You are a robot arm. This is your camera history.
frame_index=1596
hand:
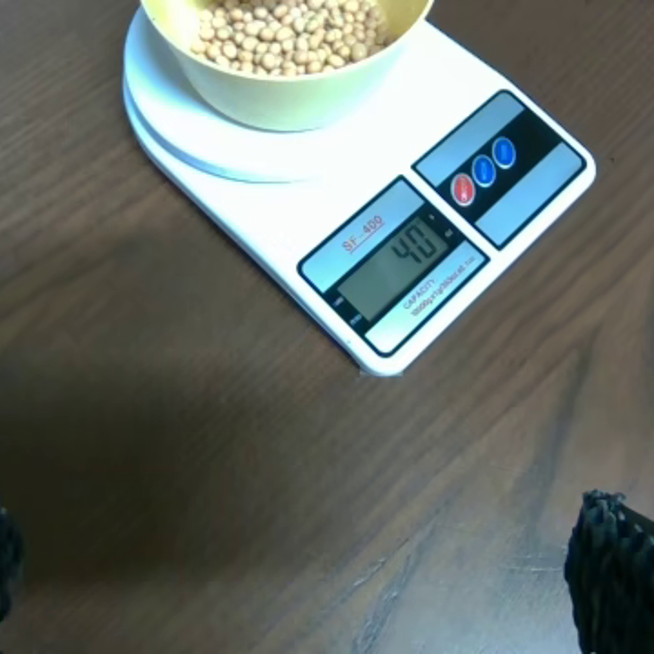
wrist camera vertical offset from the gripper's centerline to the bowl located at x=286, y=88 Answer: up by 5.7 cm
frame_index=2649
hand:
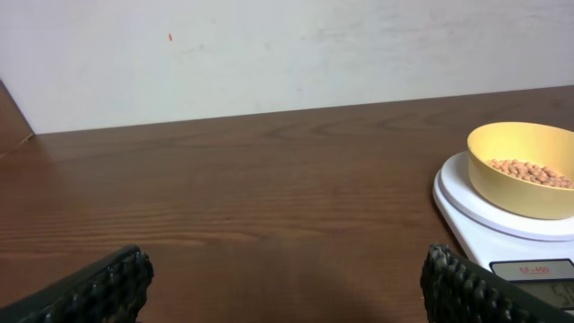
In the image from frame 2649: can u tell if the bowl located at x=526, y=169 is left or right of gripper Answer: right
